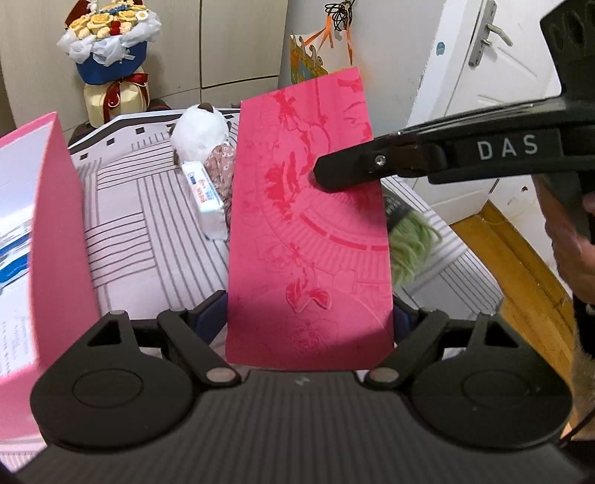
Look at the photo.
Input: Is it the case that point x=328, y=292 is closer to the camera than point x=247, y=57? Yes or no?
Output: Yes.
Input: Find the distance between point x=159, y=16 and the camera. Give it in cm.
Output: 59.1cm.
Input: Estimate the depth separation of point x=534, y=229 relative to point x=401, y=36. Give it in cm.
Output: 58.1cm.
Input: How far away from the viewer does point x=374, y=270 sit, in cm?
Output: 12.5cm.
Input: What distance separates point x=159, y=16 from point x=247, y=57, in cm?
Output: 39.1cm.
